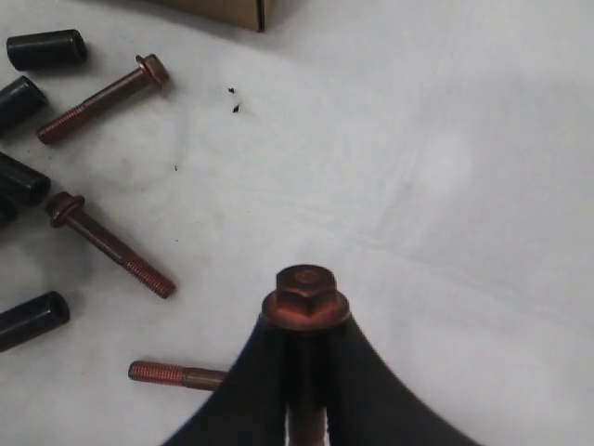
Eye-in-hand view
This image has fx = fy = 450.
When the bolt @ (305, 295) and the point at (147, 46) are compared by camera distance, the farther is the point at (147, 46).
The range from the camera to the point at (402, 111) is 0.253 m.
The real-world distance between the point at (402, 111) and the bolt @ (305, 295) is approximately 0.183 m.
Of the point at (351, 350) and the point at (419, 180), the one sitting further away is the point at (419, 180).
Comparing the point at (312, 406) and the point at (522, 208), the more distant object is the point at (522, 208).
